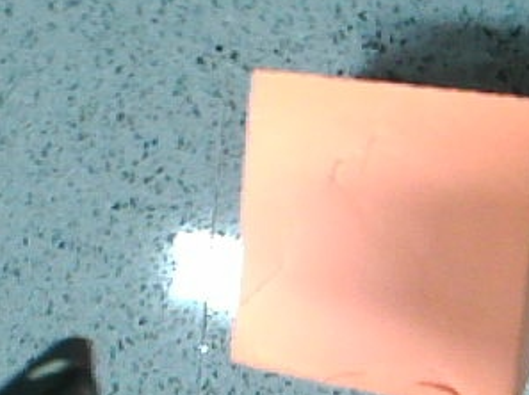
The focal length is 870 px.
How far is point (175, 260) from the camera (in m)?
0.250
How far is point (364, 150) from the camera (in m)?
0.168
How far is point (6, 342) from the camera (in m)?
0.269
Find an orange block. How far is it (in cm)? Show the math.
Location: (399, 205)
Opposite edges: (377, 392), (414, 86)
Size in pixels = sqrt((414 - 377)^2 + (392 - 86)^2) = 308 px
Physical size ≈ 5.9 cm
Distance = focal length * physical size / size in pixels = 870 * 5.9 / 308 = 16.7 cm
